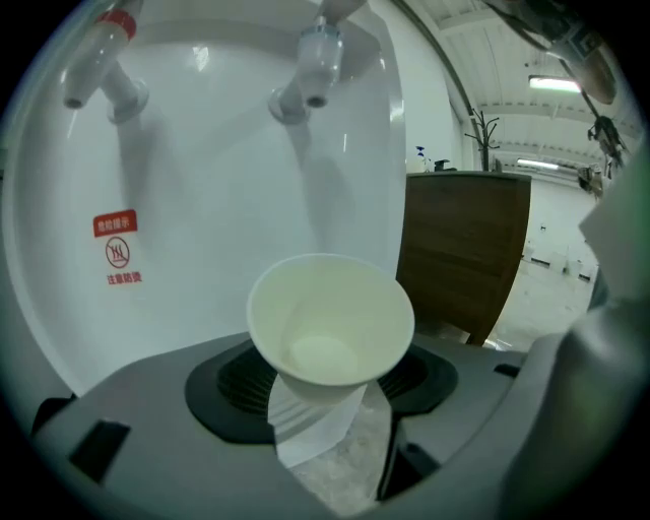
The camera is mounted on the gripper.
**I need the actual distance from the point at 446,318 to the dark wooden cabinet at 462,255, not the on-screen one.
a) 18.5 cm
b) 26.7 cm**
b

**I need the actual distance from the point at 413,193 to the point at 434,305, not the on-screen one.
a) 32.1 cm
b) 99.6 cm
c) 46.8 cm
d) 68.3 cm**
c

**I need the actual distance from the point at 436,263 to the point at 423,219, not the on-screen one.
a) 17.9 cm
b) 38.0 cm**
a

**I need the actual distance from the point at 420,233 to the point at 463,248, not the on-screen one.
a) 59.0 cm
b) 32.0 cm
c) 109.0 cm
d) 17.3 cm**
d

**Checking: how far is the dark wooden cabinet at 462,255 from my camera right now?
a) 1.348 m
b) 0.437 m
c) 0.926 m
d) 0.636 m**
b

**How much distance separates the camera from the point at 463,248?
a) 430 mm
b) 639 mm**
a

